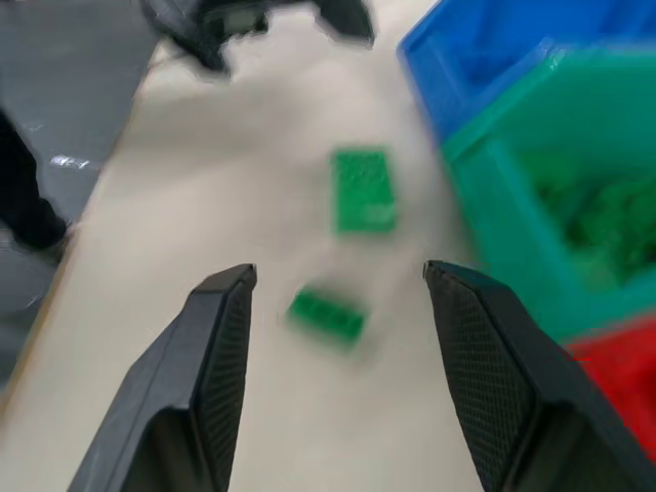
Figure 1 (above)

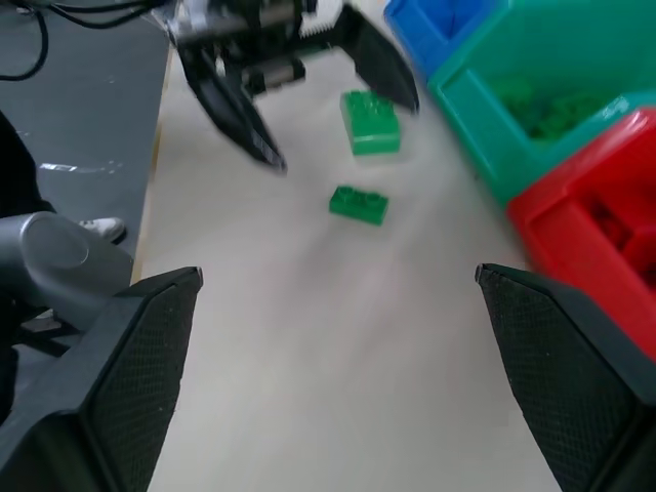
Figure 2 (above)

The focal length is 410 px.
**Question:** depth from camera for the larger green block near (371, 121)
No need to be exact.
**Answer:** 273 mm

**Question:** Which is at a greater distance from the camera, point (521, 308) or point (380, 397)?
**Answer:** point (380, 397)

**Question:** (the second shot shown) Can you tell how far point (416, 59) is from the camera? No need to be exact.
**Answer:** 297 mm

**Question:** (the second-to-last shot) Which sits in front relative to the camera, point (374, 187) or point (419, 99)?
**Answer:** point (374, 187)

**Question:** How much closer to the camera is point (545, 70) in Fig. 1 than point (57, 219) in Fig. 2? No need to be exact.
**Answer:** 207 mm

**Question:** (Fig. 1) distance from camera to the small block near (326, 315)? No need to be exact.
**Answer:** 176 mm

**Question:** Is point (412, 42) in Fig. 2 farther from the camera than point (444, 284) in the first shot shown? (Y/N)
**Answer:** Y

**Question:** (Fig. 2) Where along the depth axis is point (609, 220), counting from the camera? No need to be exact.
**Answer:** 179 mm

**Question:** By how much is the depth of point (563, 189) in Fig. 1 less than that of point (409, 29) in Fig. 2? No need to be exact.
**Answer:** 111 mm

